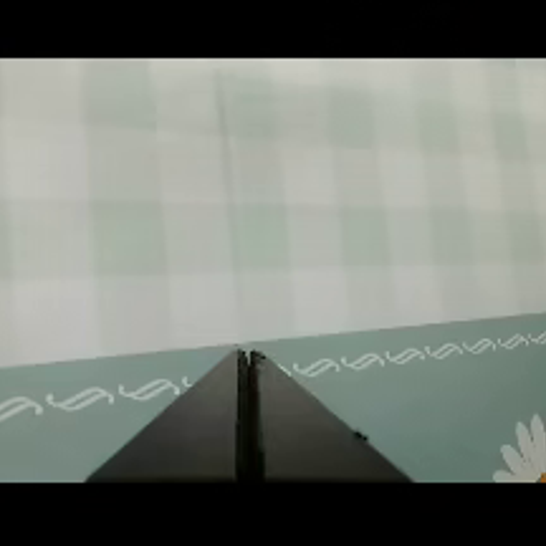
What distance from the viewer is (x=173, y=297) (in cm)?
32.0

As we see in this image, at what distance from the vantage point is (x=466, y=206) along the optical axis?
438mm

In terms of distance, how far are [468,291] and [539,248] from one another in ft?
0.283

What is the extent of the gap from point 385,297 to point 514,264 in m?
0.126

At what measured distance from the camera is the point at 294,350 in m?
0.352

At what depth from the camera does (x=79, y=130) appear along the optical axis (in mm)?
310

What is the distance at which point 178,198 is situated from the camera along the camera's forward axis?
331 millimetres

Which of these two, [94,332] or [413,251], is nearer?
[94,332]

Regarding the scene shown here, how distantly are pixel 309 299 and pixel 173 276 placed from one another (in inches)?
3.38

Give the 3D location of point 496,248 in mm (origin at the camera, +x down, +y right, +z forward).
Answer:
(-18, 163, 447)

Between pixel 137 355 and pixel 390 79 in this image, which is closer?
pixel 137 355

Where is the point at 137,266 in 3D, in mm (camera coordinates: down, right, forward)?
(-3, -70, 313)

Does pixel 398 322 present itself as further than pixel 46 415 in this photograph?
Yes

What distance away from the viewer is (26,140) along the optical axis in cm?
29.6

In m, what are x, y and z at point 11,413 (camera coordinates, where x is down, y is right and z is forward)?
(0.064, -0.119, 0.273)

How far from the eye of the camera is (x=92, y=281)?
30.1 centimetres

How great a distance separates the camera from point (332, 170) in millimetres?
385

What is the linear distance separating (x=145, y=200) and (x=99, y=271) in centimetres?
4.6

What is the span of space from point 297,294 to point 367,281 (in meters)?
0.054

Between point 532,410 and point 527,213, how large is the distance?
0.485 feet

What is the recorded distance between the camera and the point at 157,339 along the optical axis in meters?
0.313
